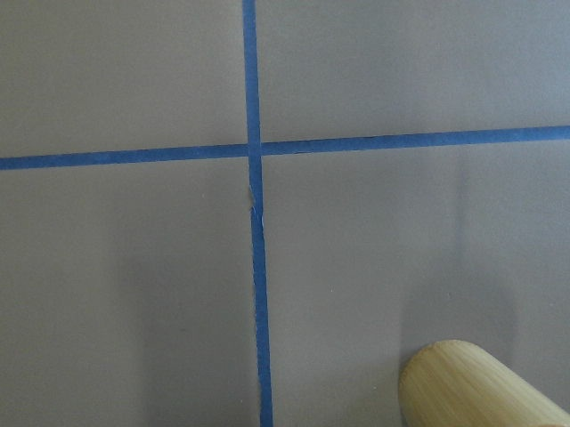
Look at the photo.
1. Give me the range from the camera to the surface at 48,26. Report lengths in millimetres.
About 328 millimeters from the camera.
2. Give the depth of the surface at 77,202 relative to the camera. Report lengths in millimetres.
The depth is 327 millimeters.
3. Give the depth of the surface at 215,396 relative to the camera. Report lengths in millimetres.
It's 325 millimeters away.
4. Estimate depth: the surface at 350,246. Report lengths in millimetres.
That's 321 millimeters.
5. Range to the surface at 148,375 in millimetres?
Close to 327 millimeters.
6. Estimate the camera's range to the surface at 210,213. Report lengths in millimetres.
It's roughly 324 millimeters from the lens.
7. Need depth of the surface at 127,102 from the camera. Report lengths in millimetres.
Looks like 326 millimeters.
